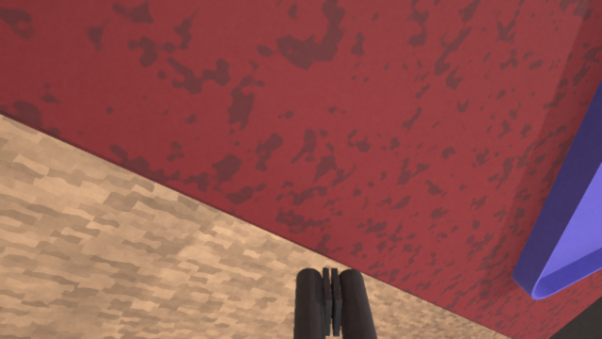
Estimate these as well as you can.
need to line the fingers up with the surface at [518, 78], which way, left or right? I'm going with right.
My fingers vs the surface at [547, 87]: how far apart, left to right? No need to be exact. That's 8 cm right.
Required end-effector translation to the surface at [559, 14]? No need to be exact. To get to the surface at [559, 14]: 7 cm right, 9 cm up and 1 cm forward.
